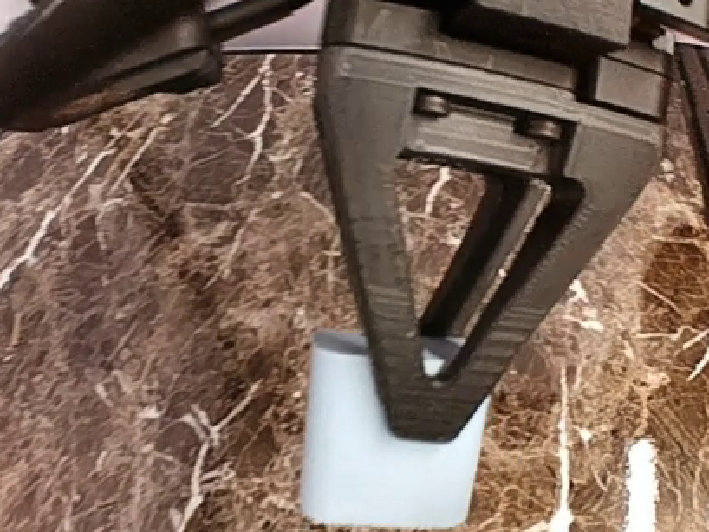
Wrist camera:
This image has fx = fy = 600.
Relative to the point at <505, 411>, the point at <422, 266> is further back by 0.068 m.
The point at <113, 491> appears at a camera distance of 0.341 m.
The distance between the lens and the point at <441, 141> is 0.103 m.
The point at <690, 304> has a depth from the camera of 0.373 m.
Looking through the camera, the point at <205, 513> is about 0.330 m away.
